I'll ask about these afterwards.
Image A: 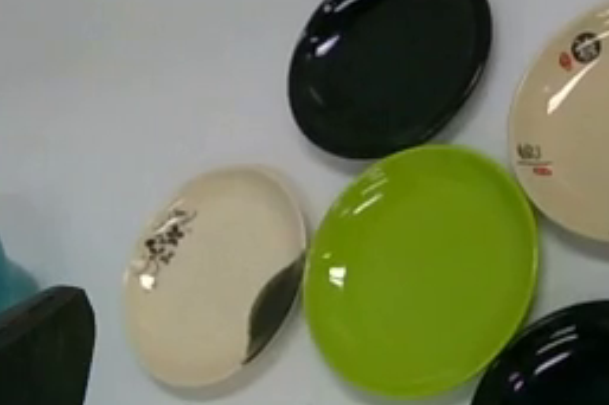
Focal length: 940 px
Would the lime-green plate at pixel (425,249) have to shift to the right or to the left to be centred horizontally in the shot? left
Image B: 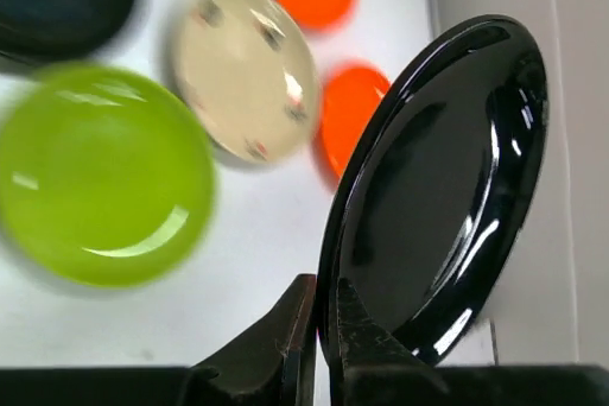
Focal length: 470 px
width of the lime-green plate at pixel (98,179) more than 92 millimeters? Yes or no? yes
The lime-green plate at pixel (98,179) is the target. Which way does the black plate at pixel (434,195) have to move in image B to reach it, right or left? left
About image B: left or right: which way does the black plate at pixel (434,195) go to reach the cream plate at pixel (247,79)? left
